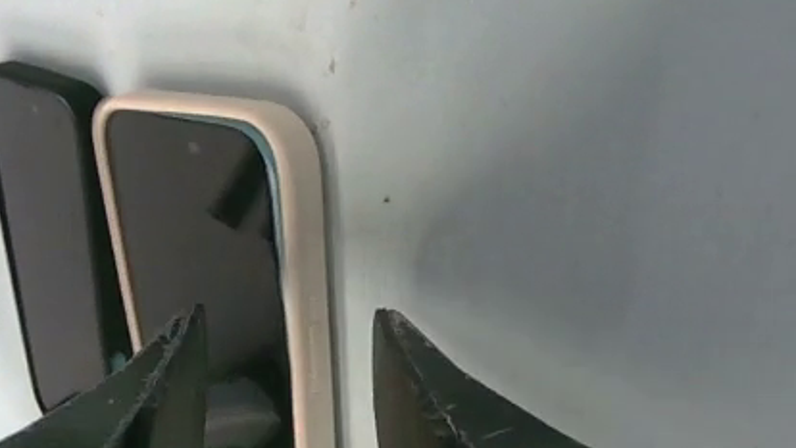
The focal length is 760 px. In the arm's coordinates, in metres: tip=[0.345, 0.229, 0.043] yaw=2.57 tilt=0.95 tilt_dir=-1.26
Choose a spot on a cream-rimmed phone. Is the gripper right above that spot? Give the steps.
Cream-rimmed phone: pixel (208, 177)
Going straight down, the gripper lands at: (368, 293)
Gap right in the picture ≈ -0.038 m
Gap up in the picture ≈ 0.021 m
Picture right, in the arm's axes = (cos(yaw), sin(yaw)) = (cos(2.57), sin(2.57)) = (-0.841, 0.541)
Picture up, in the arm's axes = (-sin(yaw), cos(yaw)) = (-0.541, -0.841)
Move = gap right × picture right + gap up × picture up = -0.038 × (-0.841, 0.541) + 0.021 × (-0.541, -0.841) = (0.021, -0.038) m
Goal = tip + move = (0.345, 0.229) + (0.021, -0.038) = (0.366, 0.191) m
Distance to move = √(0.021² + (-0.038)²) = 0.043 m
Lined up (within 0.02 m)? 0.043 ≥ 0.02, so no
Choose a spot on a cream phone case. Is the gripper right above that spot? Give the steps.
Cream phone case: pixel (295, 152)
Going straight down, the gripper lands at: (368, 293)
Gap right in the picture ≈ -0.014 m
Gap up in the picture ≈ 0.030 m
Picture right, in the arm's axes = (cos(yaw), sin(yaw)) = (cos(2.57), sin(2.57)) = (-0.841, 0.541)
Picture up, in the arm's axes = (-sin(yaw), cos(yaw)) = (-0.541, -0.841)
Move = gap right × picture right + gap up × picture up = -0.014 × (-0.841, 0.541) + 0.030 × (-0.541, -0.841) = (-0.004, -0.033) m
Goal = tip + move = (0.345, 0.229) + (-0.004, -0.033) = (0.341, 0.196) m
Distance to move = √((-0.004)² + (-0.033)²) = 0.033 m
Lined up (within 0.02 m)? 0.033 ≥ 0.02, so no
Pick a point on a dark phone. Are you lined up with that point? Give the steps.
Dark phone: pixel (39, 110)
Going straight down, the gripper lands at: (368, 293)
Gap right in the picture ≈ -0.126 m
Gap up in the picture ≈ 0.026 m
Picture right, in the arm's axes = (cos(yaw), sin(yaw)) = (cos(2.57), sin(2.57)) = (-0.841, 0.541)
Picture up, in the arm's axes = (-sin(yaw), cos(yaw)) = (-0.541, -0.841)
Move = gap right × picture right + gap up × picture up = -0.126 × (-0.841, 0.541) + 0.026 × (-0.541, -0.841) = (0.092, -0.090) m
Goal = tip + move = (0.345, 0.229) + (0.092, -0.090) = (0.437, 0.139) m
Distance to move = √(0.092² + (-0.090)²) = 0.129 m
Lined up (within 0.02 m)? 0.129 ≥ 0.02, so no
